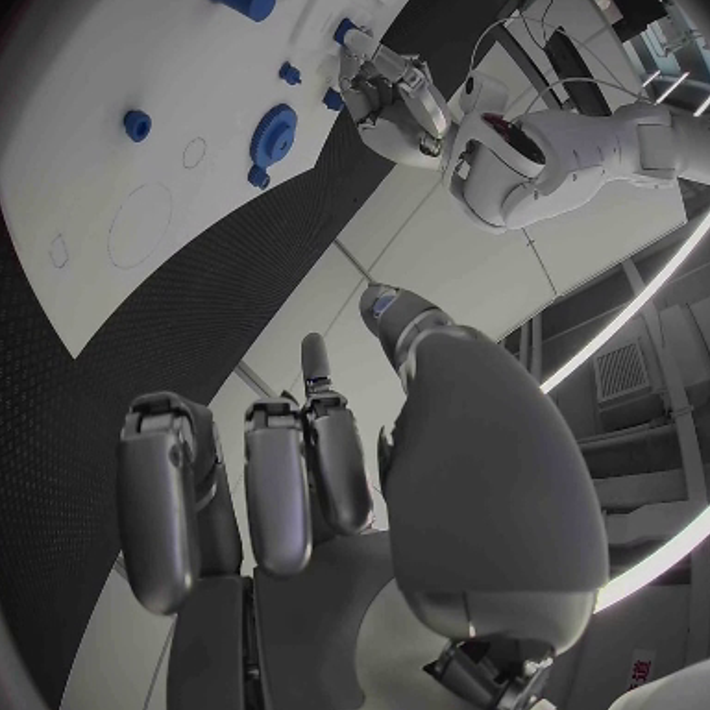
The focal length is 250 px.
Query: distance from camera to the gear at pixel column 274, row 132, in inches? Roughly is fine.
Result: About 9 in
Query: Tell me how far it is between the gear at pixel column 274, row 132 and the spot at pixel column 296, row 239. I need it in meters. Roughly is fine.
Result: About 0.37 m
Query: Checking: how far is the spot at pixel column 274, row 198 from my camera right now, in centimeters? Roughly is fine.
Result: About 36 cm
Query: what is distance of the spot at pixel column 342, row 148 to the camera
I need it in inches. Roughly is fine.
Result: About 17 in
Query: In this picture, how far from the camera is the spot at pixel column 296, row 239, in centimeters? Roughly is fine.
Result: About 58 cm
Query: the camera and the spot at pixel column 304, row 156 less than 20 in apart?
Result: Yes
